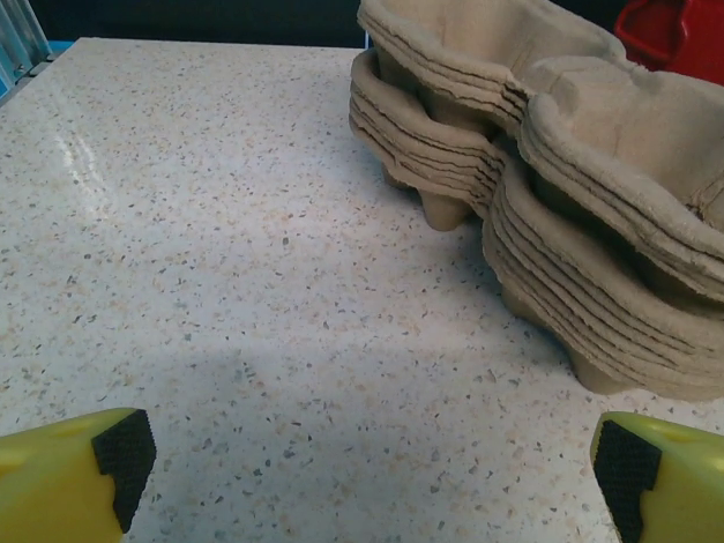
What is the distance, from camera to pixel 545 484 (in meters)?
0.158

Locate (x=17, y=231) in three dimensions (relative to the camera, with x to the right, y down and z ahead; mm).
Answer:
(-182, -21, 235)

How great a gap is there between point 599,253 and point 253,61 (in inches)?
13.34

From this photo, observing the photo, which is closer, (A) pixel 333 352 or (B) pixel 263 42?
(A) pixel 333 352

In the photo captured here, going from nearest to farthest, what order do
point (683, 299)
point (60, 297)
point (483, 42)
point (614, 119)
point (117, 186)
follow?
point (683, 299) → point (614, 119) → point (60, 297) → point (483, 42) → point (117, 186)

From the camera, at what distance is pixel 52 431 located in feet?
0.261

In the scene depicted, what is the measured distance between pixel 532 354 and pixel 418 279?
0.062 metres

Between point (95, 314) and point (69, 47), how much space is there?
34.7 cm

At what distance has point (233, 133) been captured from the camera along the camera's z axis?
0.992 feet

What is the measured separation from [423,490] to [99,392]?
0.428ft

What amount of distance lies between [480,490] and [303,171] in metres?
0.198

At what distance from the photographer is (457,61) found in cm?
16.1

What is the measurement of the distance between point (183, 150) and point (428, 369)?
0.211 metres

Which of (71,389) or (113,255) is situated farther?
(113,255)

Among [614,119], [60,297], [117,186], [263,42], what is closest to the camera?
[614,119]

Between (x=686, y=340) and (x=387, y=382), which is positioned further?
(x=387, y=382)

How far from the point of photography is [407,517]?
0.494 feet

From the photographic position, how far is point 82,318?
0.200 m

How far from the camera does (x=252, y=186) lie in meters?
0.265

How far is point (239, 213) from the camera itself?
0.818ft

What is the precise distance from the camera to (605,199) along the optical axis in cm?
12.0

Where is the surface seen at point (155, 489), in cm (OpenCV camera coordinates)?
(-7.1, 7.5, 15.4)

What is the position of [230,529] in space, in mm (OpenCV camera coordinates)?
(-43, 85, 147)
